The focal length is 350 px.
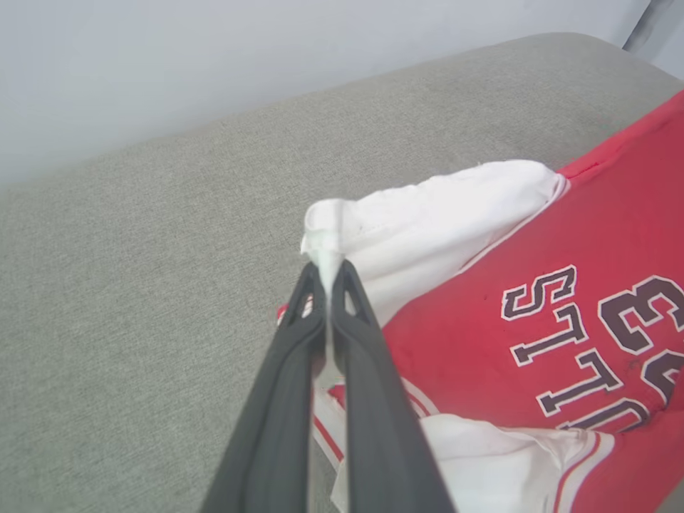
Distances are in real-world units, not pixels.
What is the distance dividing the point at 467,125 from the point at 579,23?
77.6 centimetres

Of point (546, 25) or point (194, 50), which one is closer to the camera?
point (194, 50)

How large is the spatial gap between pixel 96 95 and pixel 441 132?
464 millimetres

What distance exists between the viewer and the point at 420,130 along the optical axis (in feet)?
1.218

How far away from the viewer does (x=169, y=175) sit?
0.344 m

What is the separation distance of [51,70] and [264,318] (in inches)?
17.86

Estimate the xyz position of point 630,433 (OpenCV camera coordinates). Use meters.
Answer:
(0.176, 0.109, 0.207)

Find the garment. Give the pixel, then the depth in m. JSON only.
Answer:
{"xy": [638, 241], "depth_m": 0.291}

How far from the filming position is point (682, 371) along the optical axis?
233mm

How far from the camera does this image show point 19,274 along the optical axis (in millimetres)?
279

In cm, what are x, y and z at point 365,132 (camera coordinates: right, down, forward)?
(2.5, -13.4, 37.1)

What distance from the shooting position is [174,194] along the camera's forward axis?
0.326 meters

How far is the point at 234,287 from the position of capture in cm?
26.7

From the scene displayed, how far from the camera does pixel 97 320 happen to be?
25.2 centimetres

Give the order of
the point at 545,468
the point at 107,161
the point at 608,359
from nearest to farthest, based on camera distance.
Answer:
the point at 545,468 → the point at 608,359 → the point at 107,161

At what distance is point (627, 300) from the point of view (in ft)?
0.868

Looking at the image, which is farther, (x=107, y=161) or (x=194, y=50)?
(x=194, y=50)

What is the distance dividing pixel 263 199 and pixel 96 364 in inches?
7.01
